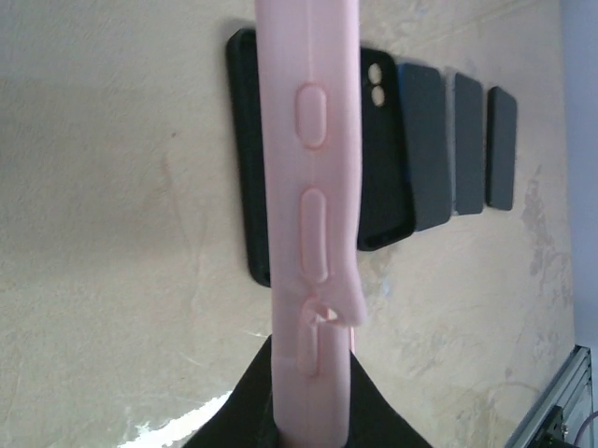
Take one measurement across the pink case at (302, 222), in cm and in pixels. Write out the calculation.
True size ≈ 1.2 cm
Endpoints: (269, 223), (357, 221)
Apparent size = √((357 − 269)² + (223 − 221)²) = 88 px
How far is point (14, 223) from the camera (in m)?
0.14
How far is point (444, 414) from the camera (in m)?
0.37
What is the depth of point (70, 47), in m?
0.16
